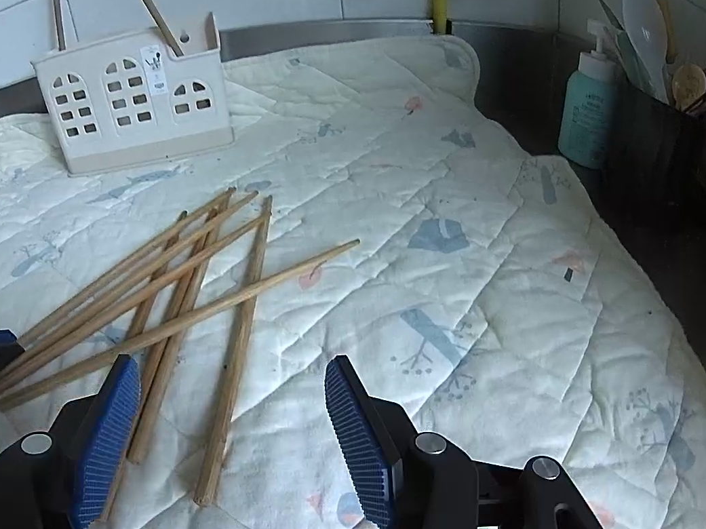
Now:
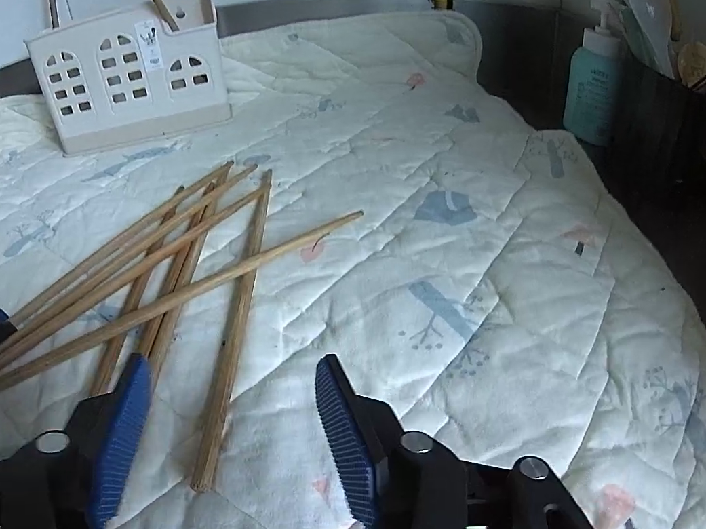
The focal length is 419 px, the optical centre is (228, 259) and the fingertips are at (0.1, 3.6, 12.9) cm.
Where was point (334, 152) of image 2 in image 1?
[333, 178]
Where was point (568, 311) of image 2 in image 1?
[555, 336]
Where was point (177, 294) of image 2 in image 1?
[181, 319]
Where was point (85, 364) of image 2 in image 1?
[92, 384]
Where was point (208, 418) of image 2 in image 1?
[210, 437]
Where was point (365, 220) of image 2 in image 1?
[361, 247]
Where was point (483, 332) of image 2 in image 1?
[471, 357]
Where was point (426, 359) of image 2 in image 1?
[416, 383]
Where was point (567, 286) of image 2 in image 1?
[555, 312]
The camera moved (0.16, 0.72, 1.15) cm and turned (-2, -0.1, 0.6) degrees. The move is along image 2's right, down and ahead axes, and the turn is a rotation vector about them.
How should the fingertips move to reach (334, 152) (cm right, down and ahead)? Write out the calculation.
In image 1: (333, 178)
Lens distortion: too large to triangulate
Depth by eye: about 33.1 cm
Right of the camera: about 8.8 cm
Down from the camera: about -8.9 cm
Offset = (right, down, depth) - fingertips = (8.8, -8.9, 33.1) - (0.1, 3.6, 12.9) = (8.7, -12.5, 20.2) cm
Between the fingers? no
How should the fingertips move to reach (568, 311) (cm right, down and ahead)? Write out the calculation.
In image 1: (555, 336)
Lens distortion: too large to triangulate
Depth by eye: about 16.3 cm
Right of the camera: about 17.7 cm
Down from the camera: about 2.7 cm
Offset = (right, down, depth) - fingertips = (17.7, 2.7, 16.3) - (0.1, 3.6, 12.9) = (17.6, -0.9, 3.4) cm
Between the fingers? no
